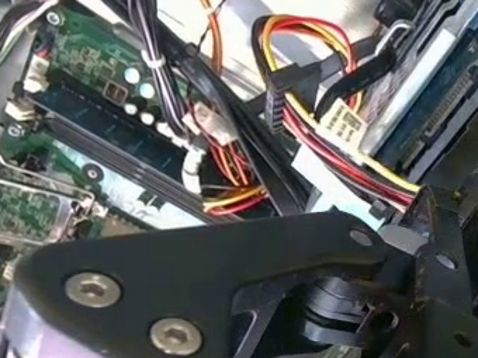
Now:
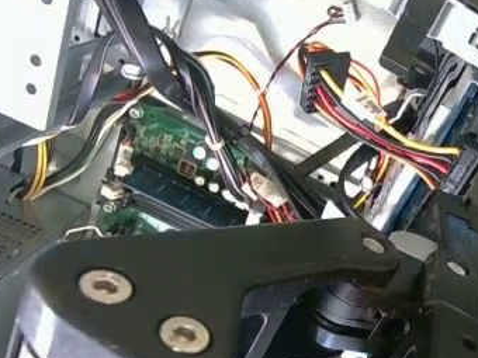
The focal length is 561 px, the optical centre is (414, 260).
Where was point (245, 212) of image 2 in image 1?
[183, 150]
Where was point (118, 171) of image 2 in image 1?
[29, 86]
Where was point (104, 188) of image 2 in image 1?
[10, 106]
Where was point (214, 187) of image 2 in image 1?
[147, 118]
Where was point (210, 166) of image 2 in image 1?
[144, 93]
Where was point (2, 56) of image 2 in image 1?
out of view
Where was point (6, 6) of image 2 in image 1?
out of view
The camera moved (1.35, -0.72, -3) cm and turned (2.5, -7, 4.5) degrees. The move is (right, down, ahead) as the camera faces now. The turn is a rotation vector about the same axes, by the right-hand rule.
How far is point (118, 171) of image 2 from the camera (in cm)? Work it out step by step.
Match in image 1: (29, 86)
Lens distortion: too large to triangulate
Depth: about 32.5 cm
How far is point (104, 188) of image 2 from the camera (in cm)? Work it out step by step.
Match in image 1: (10, 106)
Lens distortion: too large to triangulate
Depth: about 33.8 cm
